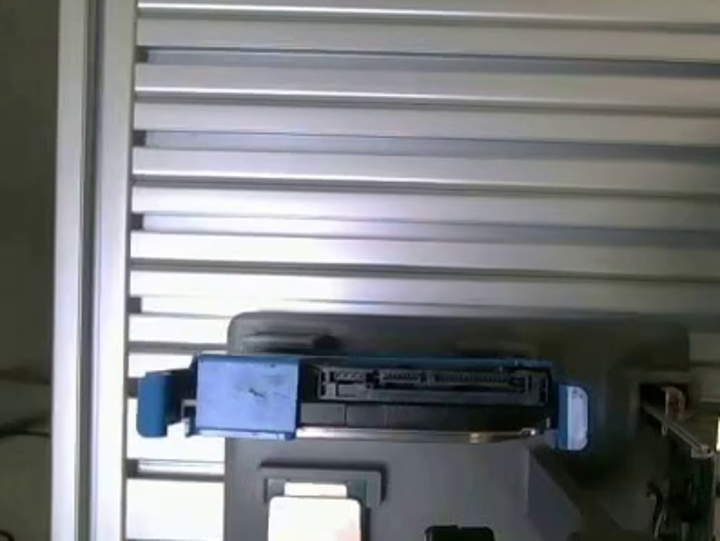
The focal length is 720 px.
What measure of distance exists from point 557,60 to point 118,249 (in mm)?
229

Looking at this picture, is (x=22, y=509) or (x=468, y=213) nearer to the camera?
(x=468, y=213)

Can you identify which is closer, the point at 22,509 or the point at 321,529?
the point at 321,529

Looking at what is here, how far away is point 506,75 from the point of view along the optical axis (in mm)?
344

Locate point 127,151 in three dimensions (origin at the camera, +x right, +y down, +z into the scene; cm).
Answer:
(-11.2, -5.7, 35.9)

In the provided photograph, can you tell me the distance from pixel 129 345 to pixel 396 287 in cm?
13.4

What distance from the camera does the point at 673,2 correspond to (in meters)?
0.338

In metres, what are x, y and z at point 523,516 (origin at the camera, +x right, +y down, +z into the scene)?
(0.076, 0.115, 0.322)

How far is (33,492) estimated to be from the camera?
47.87 inches

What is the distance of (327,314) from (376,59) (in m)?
0.124

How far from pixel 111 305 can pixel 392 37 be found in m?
0.188

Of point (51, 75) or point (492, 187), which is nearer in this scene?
point (492, 187)

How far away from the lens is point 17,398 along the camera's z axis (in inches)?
48.07

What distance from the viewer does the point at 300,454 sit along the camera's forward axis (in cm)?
33.2

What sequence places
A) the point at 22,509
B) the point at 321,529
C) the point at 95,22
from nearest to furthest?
the point at 321,529, the point at 95,22, the point at 22,509

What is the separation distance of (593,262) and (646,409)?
82 millimetres

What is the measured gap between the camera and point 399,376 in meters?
0.186

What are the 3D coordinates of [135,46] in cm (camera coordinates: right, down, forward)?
(-10.9, -10.8, 36.5)

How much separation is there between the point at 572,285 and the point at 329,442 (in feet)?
0.450

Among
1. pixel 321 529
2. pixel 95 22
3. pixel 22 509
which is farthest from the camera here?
pixel 22 509

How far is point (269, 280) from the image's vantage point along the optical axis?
1.141 ft

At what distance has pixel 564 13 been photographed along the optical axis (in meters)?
0.343

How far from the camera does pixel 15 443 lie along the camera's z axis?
122.1 cm
